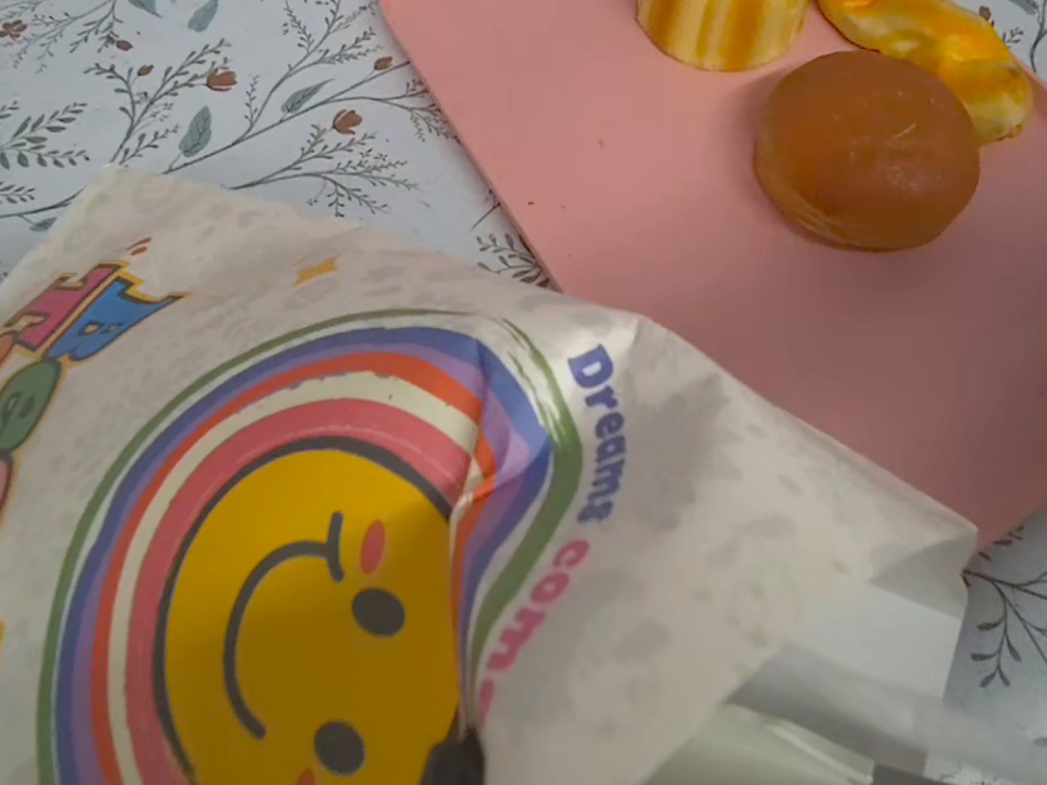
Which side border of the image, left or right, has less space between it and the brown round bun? right
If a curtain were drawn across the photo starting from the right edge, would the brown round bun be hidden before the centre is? yes
